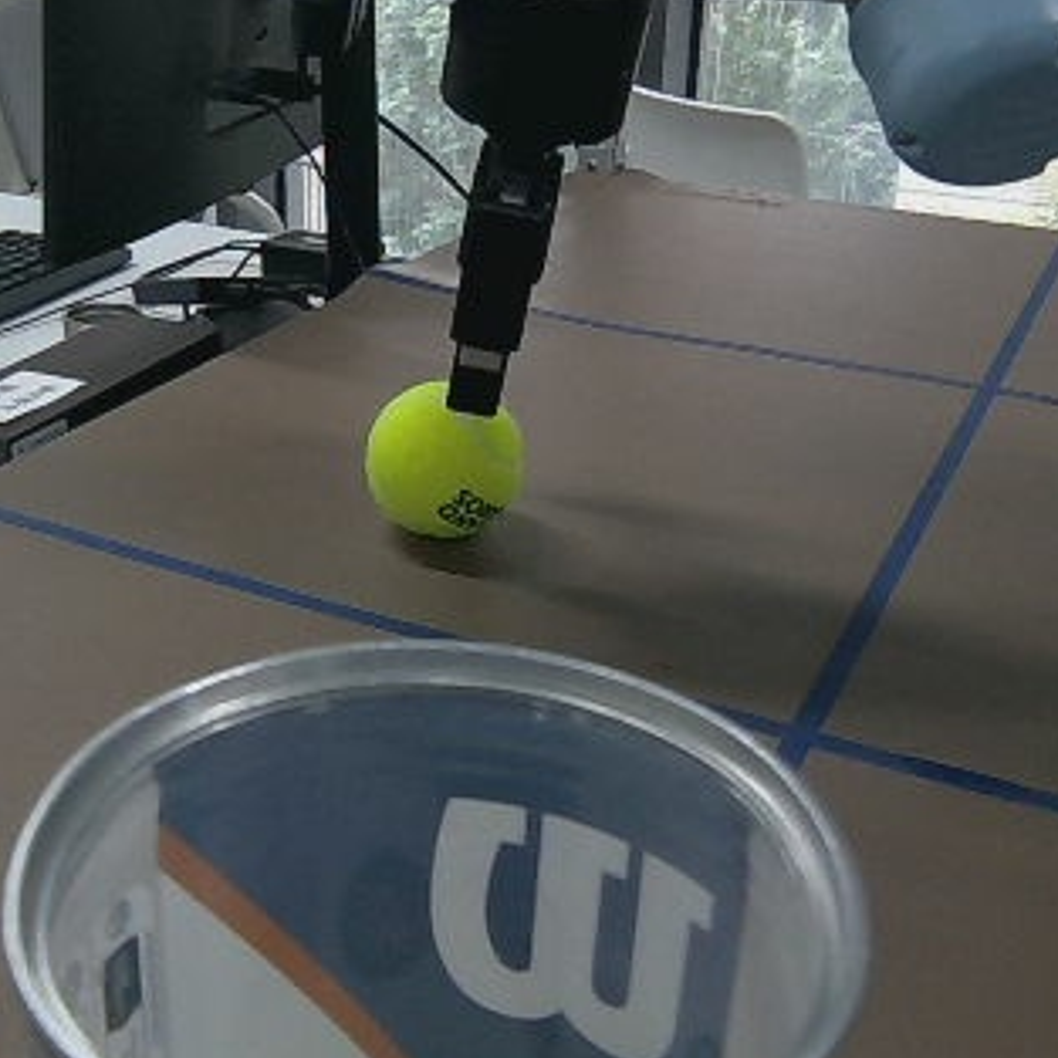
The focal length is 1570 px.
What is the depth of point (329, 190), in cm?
116.2
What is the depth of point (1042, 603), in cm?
64.4
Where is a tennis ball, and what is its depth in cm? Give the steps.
Pixel: (441, 464)
Opposite edges: (369, 433), (515, 494)
Size in pixels = √((515 - 369)² + (494 - 433)²) = 158 px
Actual size ≈ 6.9 cm
Depth = focal length × actual size / size in pixels = 1570 × 6.9 / 158 = 68.6 cm
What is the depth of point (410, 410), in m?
0.673
